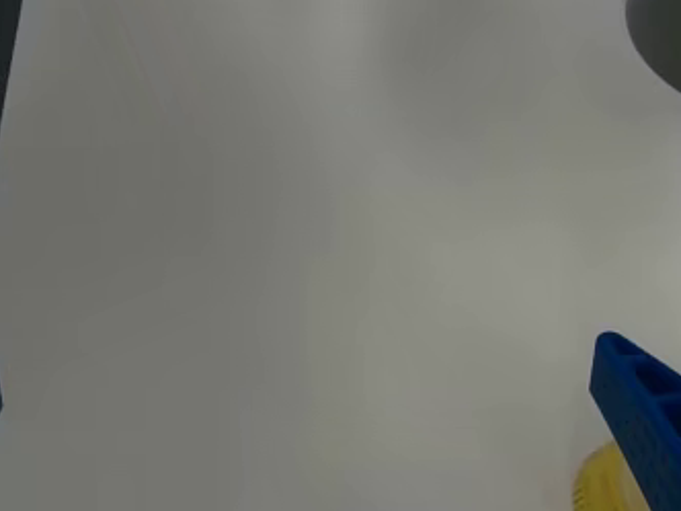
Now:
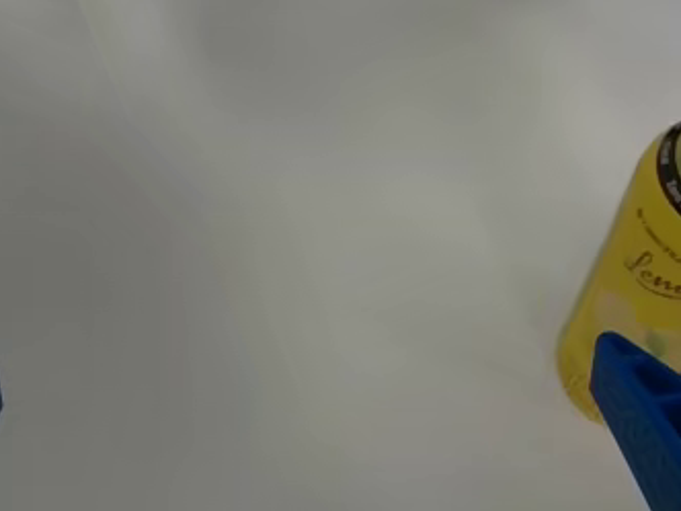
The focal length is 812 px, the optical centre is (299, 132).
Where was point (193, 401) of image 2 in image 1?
[261, 370]
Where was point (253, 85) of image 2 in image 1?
[420, 115]
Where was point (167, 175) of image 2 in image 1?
[315, 167]
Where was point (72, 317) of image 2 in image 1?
[193, 257]
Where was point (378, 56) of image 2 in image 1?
[543, 133]
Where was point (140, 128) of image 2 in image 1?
[309, 115]
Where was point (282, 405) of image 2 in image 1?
[330, 406]
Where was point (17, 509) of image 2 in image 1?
[96, 393]
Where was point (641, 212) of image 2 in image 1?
out of view
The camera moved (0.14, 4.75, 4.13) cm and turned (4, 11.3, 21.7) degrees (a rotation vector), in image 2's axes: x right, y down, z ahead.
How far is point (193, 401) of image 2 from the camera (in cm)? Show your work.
In image 1: (261, 370)
Lens distortion: small
Without the rotation = (261, 370) rotated by (-4, -11.3, -21.7) degrees = (205, 464)
Parallax in y = 464 - 401 = 63 px
Pixels from centre = 464 - 132 = 332 px
Depth = (focal length · move down - pixels from centre · move ahead) / parallax = (812 · 4.75 - 332 · 4.13) / 63 = (3857 - 1371.16) / 63 = 2485.84 / 63 = 39.5 cm
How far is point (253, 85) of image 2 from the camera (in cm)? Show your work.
In image 1: (420, 115)
Lens distortion: small
Without the rotation = (420, 115) rotated by (-4, -11.3, -21.7) degrees = (259, 157)
Parallax in y = 157 - 85 = 72 px
Pixels from centre = 157 - 132 = 25 px
Depth = (focal length · move down - pixels from centre · move ahead) / parallax = (812 · 4.75 - 25 · 4.13) / 72 = (3857 - 103.25) / 72 = 3753.75 / 72 = 52.1 cm
